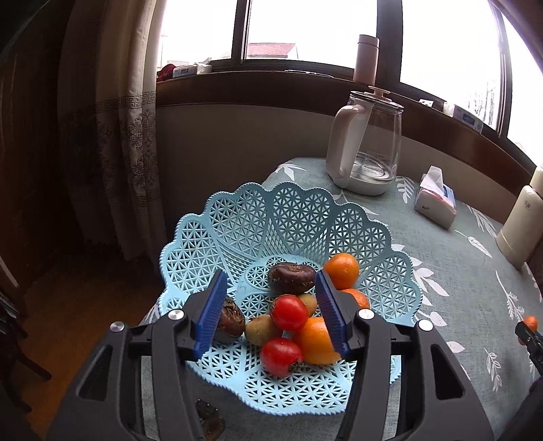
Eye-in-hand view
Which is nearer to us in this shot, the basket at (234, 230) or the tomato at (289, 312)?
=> The tomato.
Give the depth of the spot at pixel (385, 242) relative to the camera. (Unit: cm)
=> 19.6 centimeters.
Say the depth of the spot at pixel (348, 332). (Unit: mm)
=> 71 millimeters.
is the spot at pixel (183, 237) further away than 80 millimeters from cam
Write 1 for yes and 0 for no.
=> 1
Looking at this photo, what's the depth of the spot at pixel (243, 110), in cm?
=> 59.4 centimeters.
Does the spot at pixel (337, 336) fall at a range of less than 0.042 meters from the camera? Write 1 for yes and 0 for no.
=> 0
